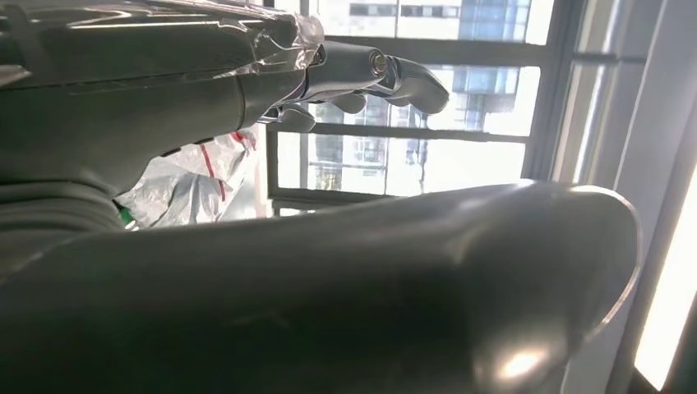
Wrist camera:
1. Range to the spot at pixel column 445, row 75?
Somewhere near 2451 mm.
